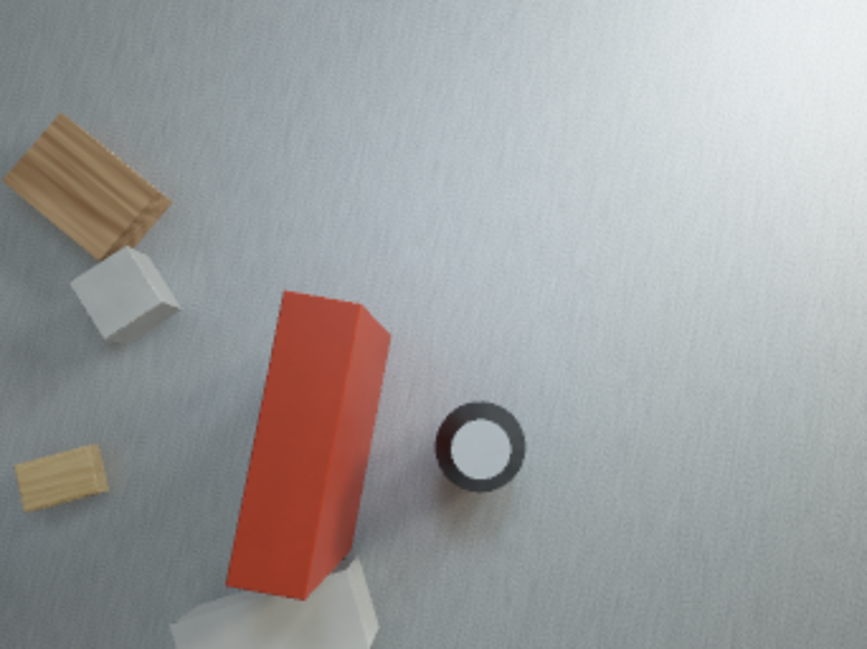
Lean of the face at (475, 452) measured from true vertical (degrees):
90
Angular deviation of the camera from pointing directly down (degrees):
6
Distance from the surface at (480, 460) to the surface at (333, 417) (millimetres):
80
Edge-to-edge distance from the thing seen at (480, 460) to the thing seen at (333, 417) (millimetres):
45
